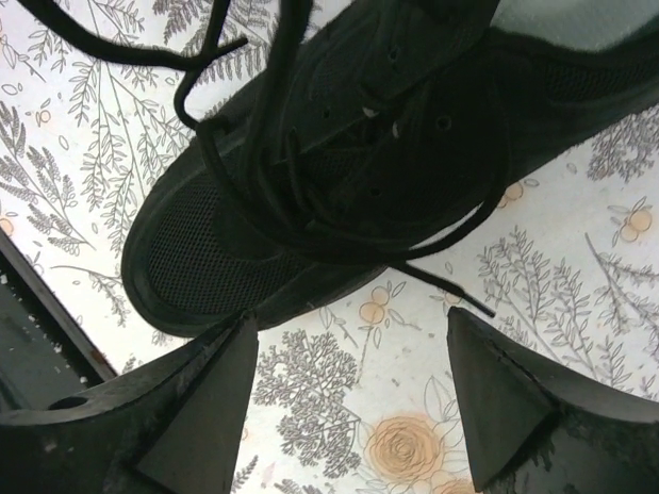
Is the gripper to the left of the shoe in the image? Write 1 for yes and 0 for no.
1
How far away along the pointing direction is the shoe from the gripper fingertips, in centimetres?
Roughly 3.4 centimetres.
